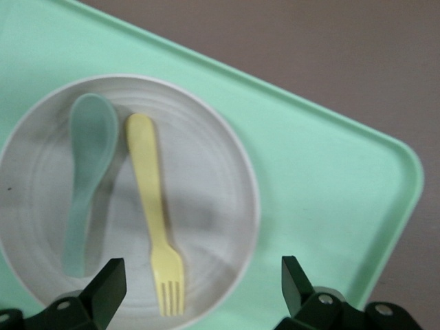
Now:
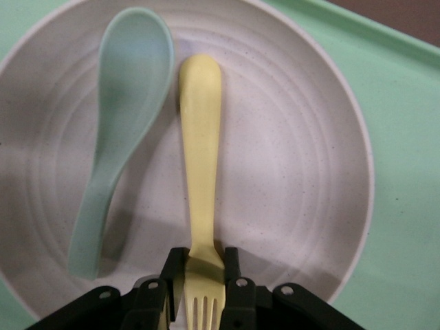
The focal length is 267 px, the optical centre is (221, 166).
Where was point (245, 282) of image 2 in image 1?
on the gripper
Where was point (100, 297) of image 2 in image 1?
on the gripper
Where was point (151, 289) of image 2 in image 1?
on the gripper
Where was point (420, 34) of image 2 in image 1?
[317, 95]
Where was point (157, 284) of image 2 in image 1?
on the gripper
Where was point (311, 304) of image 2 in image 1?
on the gripper
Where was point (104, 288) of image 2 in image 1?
on the gripper
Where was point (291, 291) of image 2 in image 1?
on the gripper
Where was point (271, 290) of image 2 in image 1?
on the gripper
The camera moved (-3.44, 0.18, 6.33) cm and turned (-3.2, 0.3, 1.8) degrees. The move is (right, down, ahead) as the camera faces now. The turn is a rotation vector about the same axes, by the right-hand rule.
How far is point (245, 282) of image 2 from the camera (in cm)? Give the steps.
Same point in image 1: it moves with the camera, so can't triangulate
Depth by eye: about 11.7 cm
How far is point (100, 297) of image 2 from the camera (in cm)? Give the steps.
Same point in image 1: it moves with the camera, so can't triangulate
Depth by eye: about 10.7 cm
